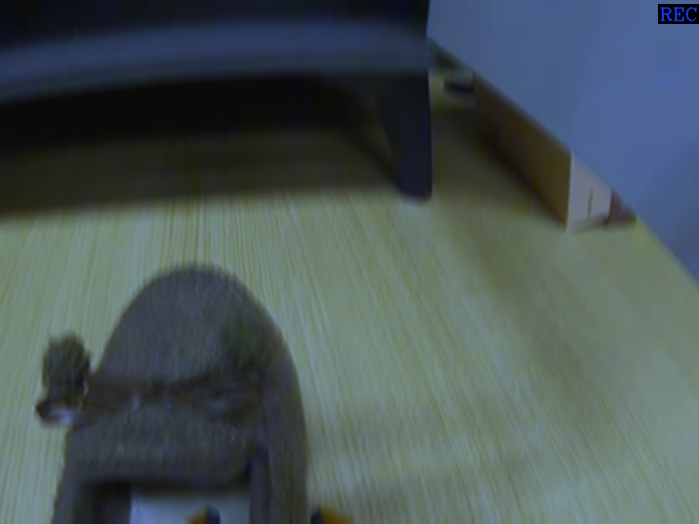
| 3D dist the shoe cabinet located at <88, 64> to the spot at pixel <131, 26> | 97 mm. |
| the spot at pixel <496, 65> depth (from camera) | 245 mm. |
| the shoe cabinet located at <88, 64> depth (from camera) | 261 mm. |
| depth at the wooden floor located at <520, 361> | 292 mm. |
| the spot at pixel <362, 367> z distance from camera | 279 mm. |
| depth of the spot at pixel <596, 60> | 180 mm. |
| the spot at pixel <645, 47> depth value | 155 mm. |
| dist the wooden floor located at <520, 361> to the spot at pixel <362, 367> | 93 mm. |
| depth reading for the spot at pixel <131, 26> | 331 mm. |
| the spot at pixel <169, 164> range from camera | 418 mm. |
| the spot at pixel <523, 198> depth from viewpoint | 439 mm. |
